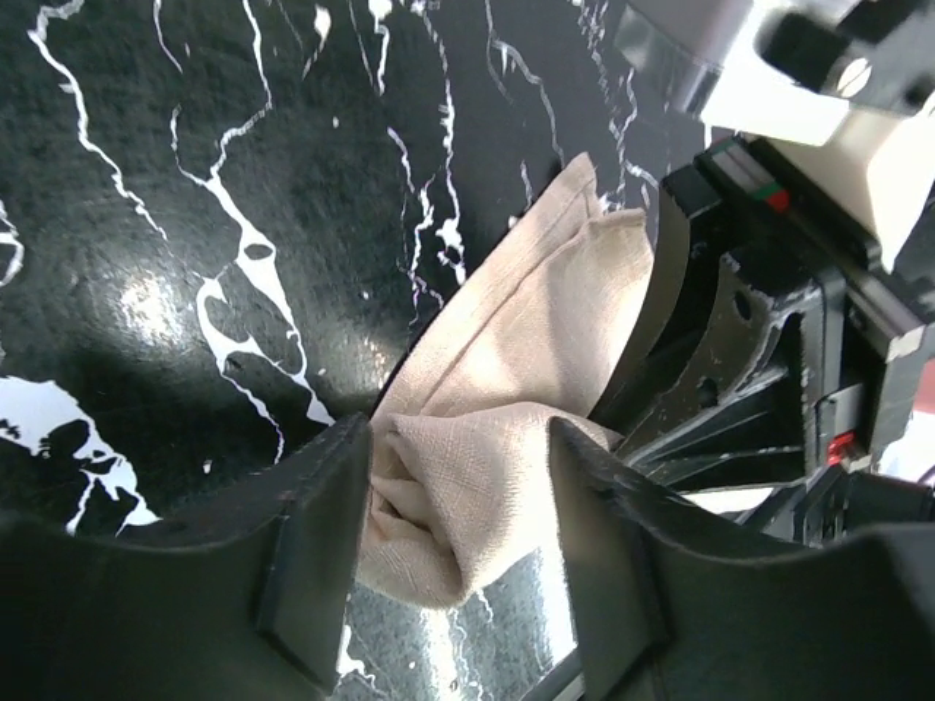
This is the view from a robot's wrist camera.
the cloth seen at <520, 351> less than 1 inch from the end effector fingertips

No

